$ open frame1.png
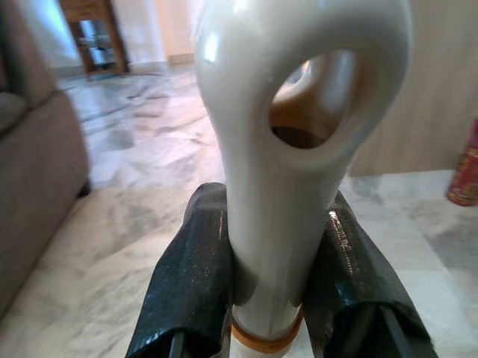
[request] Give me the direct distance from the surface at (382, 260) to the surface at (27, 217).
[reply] 1.068 meters
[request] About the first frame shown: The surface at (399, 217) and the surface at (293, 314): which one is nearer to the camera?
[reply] the surface at (293, 314)
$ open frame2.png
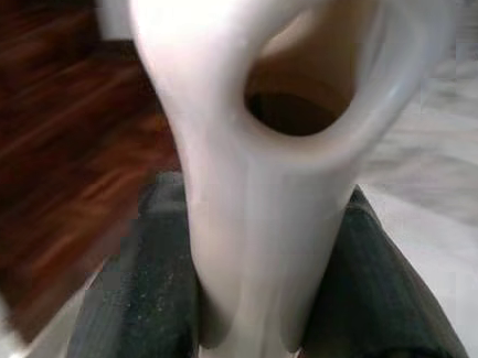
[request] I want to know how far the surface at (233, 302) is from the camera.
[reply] 0.065 meters
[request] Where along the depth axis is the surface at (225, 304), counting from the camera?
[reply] 0.066 meters
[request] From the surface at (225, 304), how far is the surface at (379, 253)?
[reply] 0.025 meters
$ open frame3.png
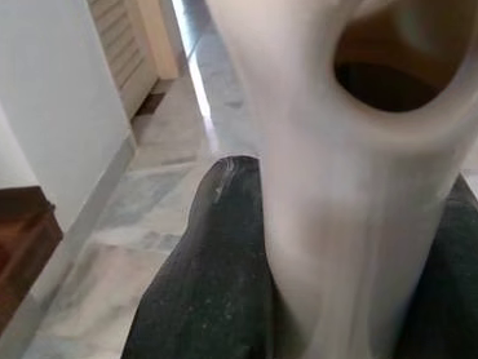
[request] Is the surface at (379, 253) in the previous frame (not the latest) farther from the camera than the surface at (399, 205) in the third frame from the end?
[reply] no
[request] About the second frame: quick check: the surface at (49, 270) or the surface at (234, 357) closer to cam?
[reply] the surface at (234, 357)
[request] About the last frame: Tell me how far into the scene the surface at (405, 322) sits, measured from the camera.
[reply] 0.073 meters
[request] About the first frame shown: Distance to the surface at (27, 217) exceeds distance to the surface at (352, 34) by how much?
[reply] 0.852 meters
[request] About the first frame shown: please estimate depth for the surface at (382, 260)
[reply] 0.076 meters
